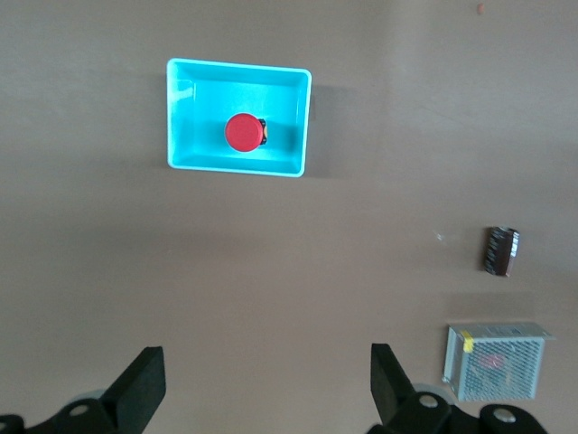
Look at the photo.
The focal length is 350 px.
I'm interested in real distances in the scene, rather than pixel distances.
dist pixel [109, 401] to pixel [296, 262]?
About 14.4 inches.

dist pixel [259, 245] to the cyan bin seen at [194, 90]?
About 8.2 inches.

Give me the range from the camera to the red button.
About 13.9 inches.

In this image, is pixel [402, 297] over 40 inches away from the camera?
No.

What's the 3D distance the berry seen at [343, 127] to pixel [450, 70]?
Berry not visible.

